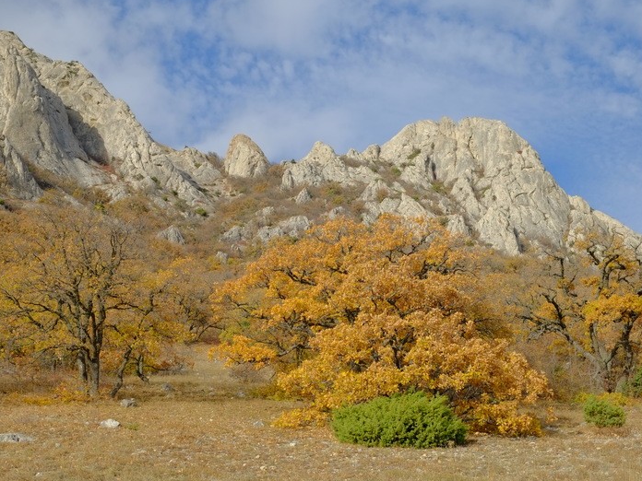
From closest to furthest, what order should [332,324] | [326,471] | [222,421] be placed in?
[326,471] → [222,421] → [332,324]

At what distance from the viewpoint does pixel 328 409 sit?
2047 cm

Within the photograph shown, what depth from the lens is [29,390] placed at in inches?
1101

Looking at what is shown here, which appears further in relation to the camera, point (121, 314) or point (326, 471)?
point (121, 314)

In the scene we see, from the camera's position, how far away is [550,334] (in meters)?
38.0

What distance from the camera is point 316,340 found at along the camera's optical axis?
18691 mm

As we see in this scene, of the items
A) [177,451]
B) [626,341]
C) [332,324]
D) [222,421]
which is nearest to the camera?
[177,451]

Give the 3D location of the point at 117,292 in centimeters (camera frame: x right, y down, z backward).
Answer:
(-958, 246, -2504)

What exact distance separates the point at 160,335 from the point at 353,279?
1148 centimetres

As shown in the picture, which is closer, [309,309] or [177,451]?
[177,451]

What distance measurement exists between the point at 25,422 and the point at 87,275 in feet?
26.9

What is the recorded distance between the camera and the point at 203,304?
51.9 m

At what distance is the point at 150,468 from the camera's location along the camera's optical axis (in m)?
12.0

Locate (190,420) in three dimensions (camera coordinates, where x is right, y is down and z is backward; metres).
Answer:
(-5.03, 6.95, -20.54)

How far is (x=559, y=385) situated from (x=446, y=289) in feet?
50.9

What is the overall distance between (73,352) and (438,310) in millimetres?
19205

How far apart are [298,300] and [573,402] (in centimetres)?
1656

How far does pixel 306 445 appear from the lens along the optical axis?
52.0 feet

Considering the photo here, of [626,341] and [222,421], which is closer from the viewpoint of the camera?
[222,421]

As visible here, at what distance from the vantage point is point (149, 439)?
15.9m

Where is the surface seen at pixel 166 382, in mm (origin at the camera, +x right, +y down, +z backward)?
(-10020, 9242, -34539)

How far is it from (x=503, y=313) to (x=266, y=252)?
42.9ft

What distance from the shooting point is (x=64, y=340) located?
23904 mm
